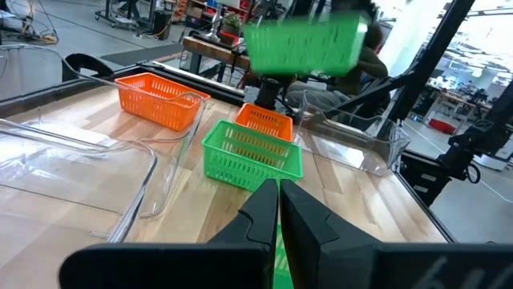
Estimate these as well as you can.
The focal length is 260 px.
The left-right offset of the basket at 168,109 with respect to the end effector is 18 centimetres left.
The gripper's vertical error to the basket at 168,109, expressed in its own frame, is 5 centimetres down.
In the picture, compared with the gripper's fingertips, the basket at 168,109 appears higher.
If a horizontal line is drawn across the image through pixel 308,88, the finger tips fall below it.
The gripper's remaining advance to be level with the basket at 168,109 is 39 centimetres.
